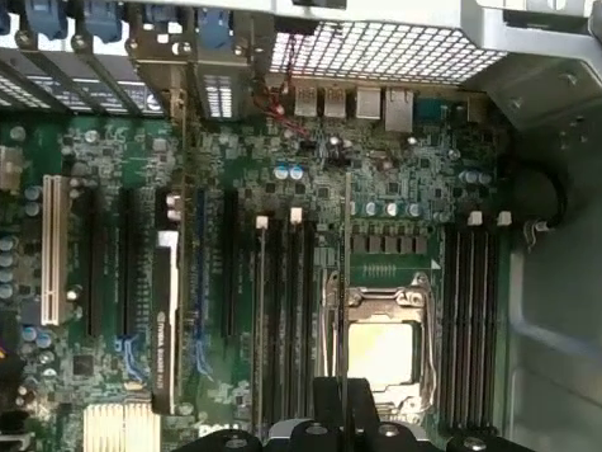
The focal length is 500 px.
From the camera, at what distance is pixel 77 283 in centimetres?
29.7

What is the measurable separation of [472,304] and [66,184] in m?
0.26

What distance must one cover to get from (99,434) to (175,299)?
120 mm

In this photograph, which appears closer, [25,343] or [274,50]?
[274,50]

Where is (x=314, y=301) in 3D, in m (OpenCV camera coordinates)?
(0.009, 0.048, 0.316)

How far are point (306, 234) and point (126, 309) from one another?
0.384 feet

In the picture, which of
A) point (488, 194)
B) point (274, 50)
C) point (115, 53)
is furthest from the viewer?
point (488, 194)

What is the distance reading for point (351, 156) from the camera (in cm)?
32.0

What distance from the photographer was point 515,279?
33.3cm

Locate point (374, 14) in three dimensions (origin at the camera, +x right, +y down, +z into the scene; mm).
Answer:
(25, -71, 170)

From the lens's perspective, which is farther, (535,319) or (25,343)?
(535,319)

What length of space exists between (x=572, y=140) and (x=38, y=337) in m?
0.32

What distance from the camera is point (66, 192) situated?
28.9 cm

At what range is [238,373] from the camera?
0.31m

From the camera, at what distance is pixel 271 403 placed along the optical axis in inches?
12.18

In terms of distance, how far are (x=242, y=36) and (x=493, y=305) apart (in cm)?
23.7

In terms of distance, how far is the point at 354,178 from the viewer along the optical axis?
320mm

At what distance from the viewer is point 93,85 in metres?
0.24

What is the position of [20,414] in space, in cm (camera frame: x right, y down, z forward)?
(-16.5, 11.1, 28.9)

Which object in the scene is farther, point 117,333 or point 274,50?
point 117,333

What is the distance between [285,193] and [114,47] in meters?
0.14

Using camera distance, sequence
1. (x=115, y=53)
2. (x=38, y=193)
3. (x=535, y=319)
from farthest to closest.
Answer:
(x=535, y=319) → (x=38, y=193) → (x=115, y=53)

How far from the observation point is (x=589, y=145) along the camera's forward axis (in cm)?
26.2
